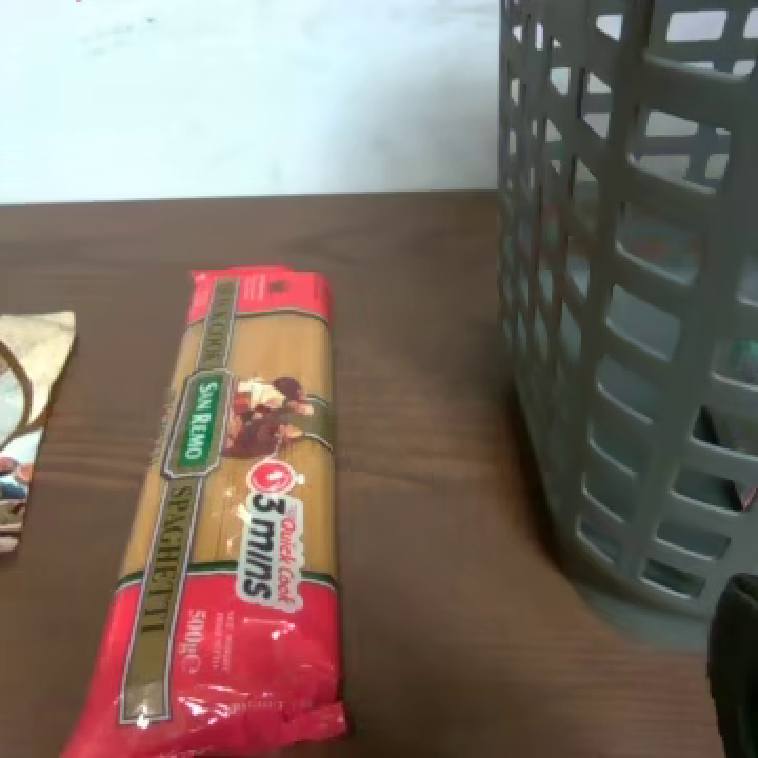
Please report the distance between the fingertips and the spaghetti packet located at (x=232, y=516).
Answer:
Measured at the fingertips, my distance to the spaghetti packet located at (x=232, y=516) is 7.2 in.
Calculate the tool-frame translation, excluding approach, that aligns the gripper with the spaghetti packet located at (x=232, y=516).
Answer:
The sideways and vertical offset from the gripper's axis to the spaghetti packet located at (x=232, y=516) is 1.1 in left and 3.9 in down.
